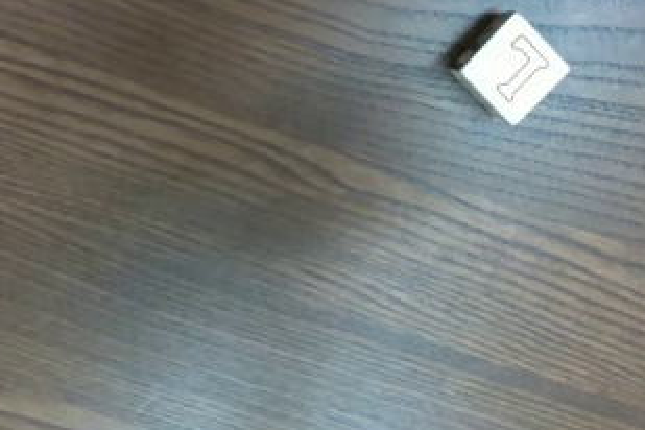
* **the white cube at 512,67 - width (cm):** 3.2
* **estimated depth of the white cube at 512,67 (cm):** 25.3
